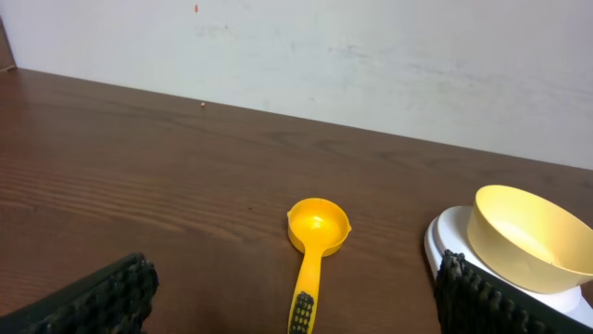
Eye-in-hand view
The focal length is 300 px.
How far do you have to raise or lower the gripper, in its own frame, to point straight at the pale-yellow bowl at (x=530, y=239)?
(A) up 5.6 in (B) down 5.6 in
B
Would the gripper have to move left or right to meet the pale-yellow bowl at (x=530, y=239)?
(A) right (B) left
A
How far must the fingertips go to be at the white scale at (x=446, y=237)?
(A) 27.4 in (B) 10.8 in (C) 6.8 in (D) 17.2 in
B
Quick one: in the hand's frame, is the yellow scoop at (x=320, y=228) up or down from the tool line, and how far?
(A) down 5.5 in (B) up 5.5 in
A
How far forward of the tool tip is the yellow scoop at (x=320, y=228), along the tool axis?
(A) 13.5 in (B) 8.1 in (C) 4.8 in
B
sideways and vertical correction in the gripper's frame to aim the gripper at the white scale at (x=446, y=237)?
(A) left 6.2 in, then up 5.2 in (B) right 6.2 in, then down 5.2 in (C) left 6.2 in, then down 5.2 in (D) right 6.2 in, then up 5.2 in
B
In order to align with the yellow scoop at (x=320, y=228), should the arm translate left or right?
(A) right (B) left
A
